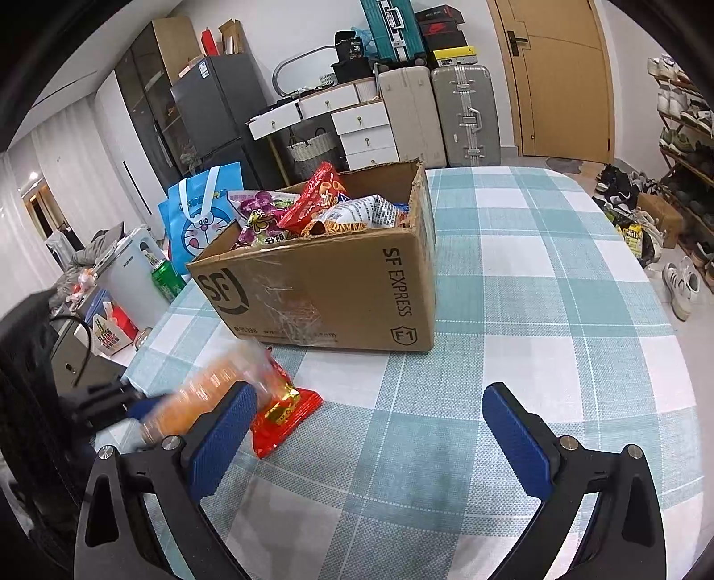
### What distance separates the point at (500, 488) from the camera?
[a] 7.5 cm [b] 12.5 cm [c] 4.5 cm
b

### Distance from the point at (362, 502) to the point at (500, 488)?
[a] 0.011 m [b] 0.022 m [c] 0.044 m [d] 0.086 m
d

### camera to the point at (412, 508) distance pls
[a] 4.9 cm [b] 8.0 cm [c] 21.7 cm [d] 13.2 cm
d

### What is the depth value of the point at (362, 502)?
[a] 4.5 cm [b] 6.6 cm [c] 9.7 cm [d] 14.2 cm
d

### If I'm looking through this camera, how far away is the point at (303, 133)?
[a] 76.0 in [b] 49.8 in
a

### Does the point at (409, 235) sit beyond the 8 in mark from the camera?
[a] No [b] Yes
a

